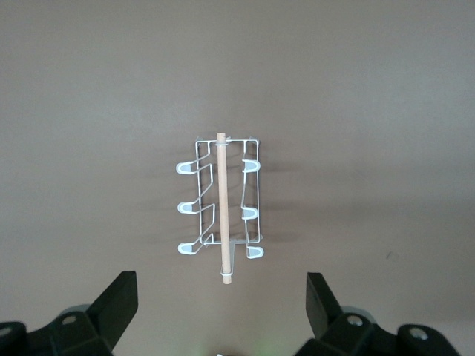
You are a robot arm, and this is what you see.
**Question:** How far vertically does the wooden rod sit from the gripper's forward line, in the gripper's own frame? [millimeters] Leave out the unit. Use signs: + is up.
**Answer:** +105

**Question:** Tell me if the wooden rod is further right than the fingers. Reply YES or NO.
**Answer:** NO.

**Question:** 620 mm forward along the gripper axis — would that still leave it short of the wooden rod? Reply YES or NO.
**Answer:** NO.

